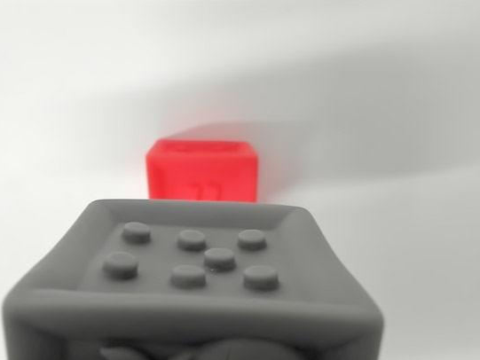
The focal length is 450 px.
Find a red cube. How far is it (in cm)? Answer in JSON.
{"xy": [202, 170], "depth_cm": 22.2}
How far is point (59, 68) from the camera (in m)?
0.252
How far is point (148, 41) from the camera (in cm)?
24.8
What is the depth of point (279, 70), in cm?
25.2
